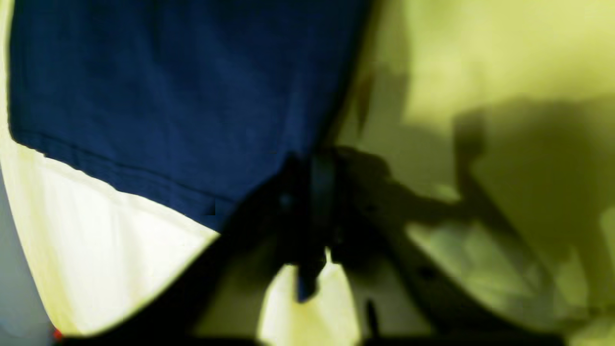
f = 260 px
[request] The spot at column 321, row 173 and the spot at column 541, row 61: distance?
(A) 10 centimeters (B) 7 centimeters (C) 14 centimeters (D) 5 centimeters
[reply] B
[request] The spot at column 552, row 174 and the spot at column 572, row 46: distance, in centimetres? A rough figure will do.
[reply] 4 centimeters
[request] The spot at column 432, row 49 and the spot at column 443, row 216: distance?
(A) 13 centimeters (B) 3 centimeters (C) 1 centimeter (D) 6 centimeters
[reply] D
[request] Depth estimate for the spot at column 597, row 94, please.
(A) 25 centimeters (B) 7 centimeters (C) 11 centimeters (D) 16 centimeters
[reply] B
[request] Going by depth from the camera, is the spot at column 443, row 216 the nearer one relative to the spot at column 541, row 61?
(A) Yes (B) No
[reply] B
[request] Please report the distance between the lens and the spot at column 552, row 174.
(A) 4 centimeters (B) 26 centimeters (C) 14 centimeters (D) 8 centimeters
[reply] D
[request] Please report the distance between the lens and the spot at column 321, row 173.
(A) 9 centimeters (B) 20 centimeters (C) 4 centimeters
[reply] A
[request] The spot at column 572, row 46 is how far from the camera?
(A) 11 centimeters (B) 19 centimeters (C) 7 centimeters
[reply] C
